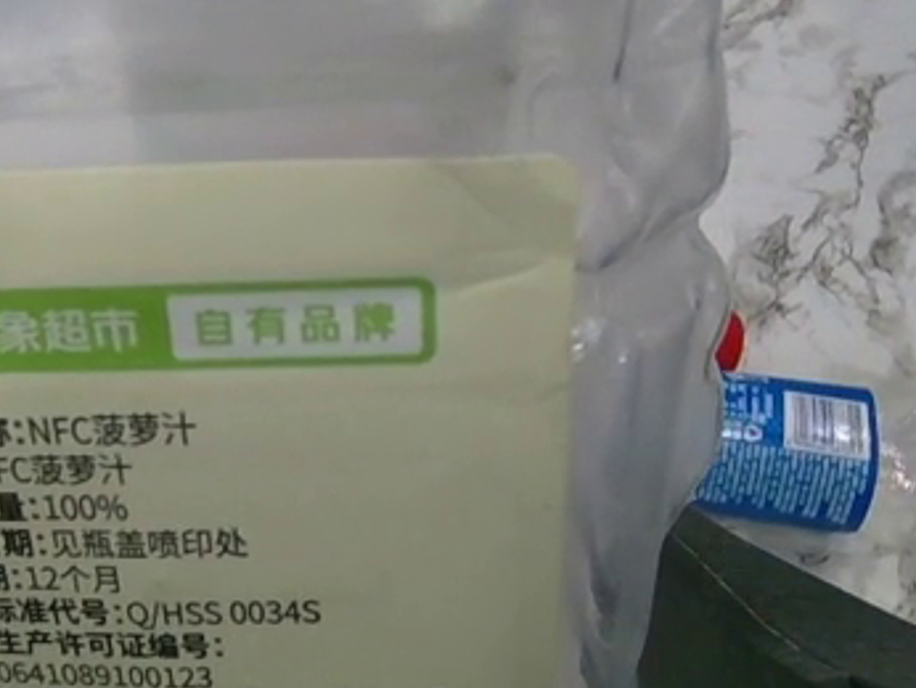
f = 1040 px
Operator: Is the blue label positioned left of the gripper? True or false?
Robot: false
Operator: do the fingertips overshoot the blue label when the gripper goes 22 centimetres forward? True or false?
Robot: true
